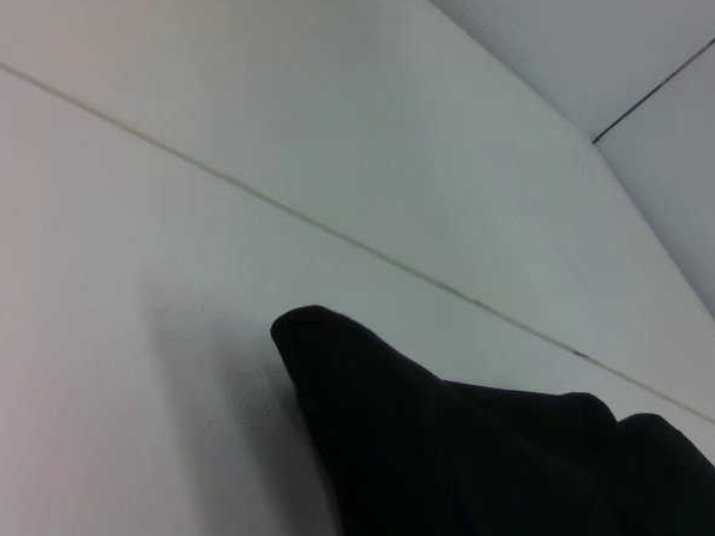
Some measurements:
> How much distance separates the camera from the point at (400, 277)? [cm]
37.8 centimeters, roughly.
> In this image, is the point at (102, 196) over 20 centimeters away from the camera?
yes
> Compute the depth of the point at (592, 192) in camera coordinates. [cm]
The point at (592, 192) sits about 89.1 centimeters away.
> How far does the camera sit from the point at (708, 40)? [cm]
Somewhere near 104.8 centimeters.
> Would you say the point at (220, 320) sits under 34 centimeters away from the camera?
yes
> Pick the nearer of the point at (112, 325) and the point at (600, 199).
The nearer one is the point at (112, 325).
